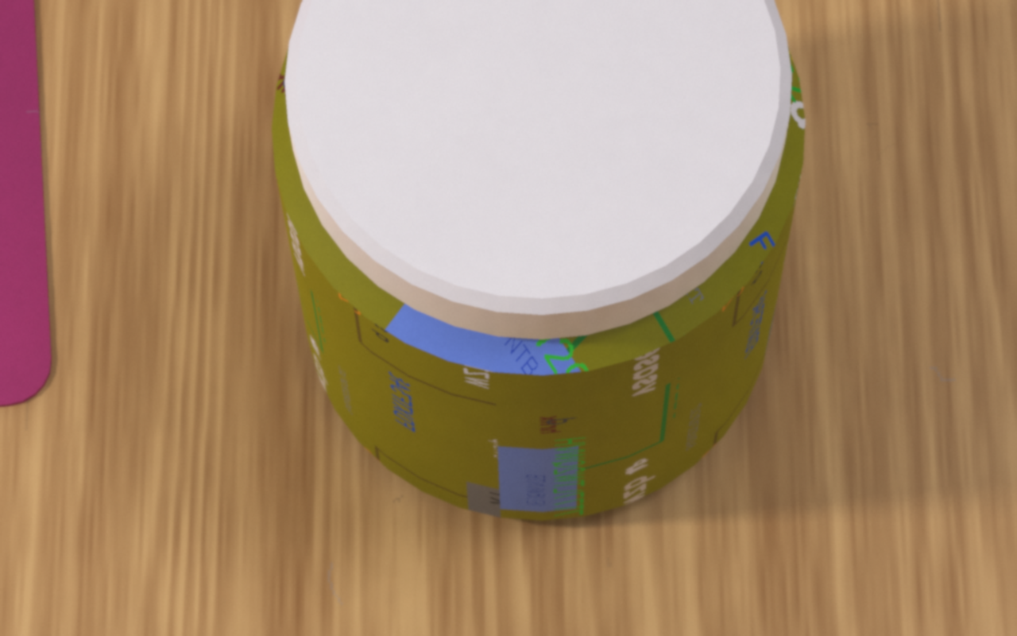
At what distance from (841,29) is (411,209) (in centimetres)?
15.6

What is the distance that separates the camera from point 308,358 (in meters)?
0.607

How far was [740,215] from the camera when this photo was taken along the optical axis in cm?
50.4

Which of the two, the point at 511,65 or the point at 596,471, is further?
the point at 596,471

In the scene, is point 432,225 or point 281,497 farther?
point 281,497

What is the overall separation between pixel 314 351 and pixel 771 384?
0.088 m

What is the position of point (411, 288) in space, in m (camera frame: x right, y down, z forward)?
(-0.015, -0.005, 0.503)

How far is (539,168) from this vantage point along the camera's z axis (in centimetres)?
50.6

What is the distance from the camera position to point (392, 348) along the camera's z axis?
1.719 ft

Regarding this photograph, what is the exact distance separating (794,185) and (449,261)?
6.4cm

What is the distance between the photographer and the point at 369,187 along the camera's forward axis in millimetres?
505

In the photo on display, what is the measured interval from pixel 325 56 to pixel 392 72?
1.1 centimetres

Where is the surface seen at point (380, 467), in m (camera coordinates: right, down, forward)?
(-0.024, 0.028, 0.599)

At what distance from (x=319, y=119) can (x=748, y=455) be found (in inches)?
5.15

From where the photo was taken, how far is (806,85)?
2.054 feet

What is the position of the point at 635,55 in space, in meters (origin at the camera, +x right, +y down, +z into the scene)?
(0.021, -0.043, 0.513)

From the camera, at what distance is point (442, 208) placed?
503 millimetres

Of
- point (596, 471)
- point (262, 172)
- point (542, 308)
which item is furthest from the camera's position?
point (262, 172)

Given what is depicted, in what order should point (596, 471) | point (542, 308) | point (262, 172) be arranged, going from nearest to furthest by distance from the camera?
point (542, 308) → point (596, 471) → point (262, 172)

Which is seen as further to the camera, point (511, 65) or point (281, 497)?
point (281, 497)

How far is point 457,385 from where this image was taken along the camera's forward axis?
52.5 centimetres

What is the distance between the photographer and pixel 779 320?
1.996 ft
